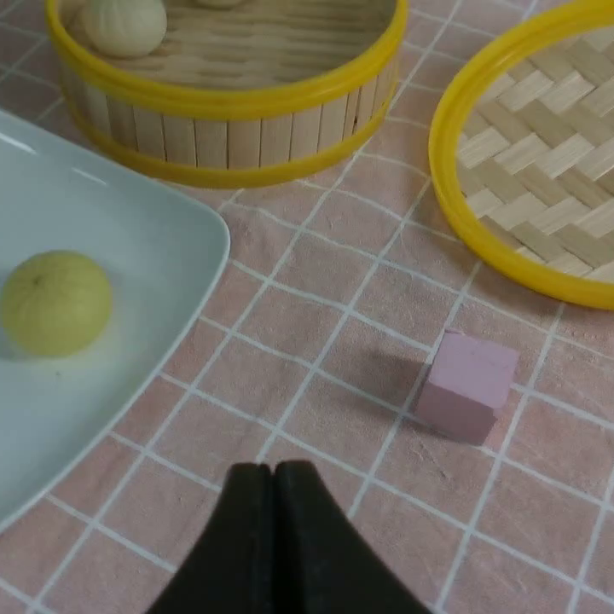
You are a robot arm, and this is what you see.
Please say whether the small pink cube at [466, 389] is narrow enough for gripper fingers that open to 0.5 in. no
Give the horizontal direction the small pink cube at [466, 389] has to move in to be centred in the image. left
